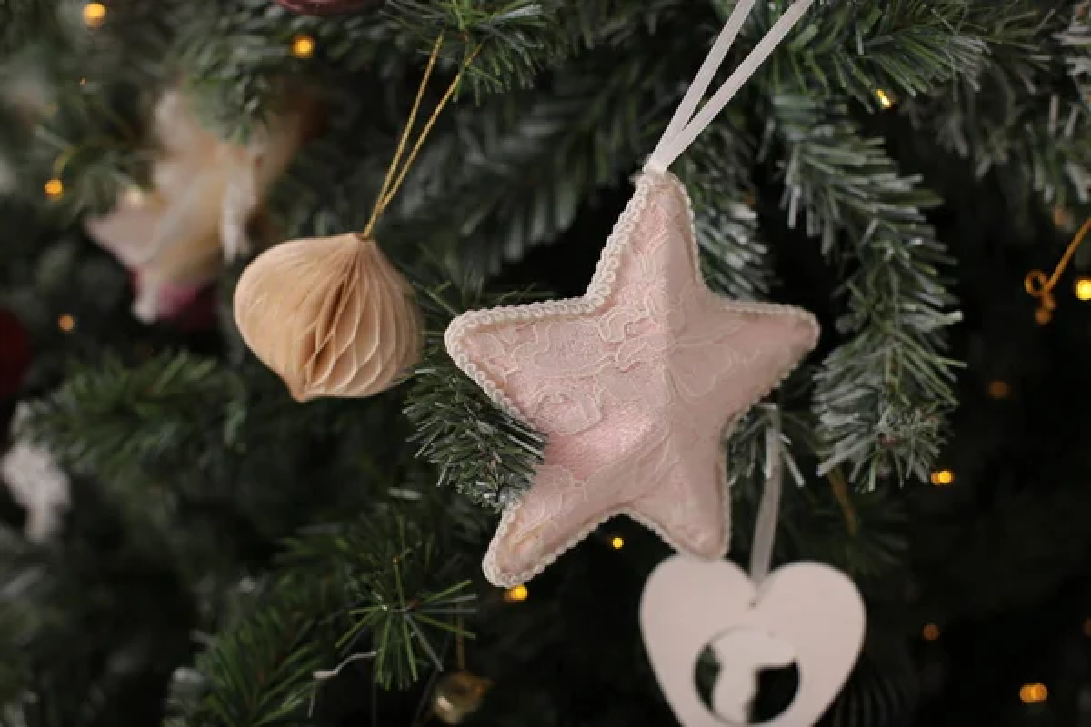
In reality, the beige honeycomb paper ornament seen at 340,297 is 2 inches wide.
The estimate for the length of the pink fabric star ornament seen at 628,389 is 5 inches.
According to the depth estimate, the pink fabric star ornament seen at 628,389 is 18 inches from the camera.
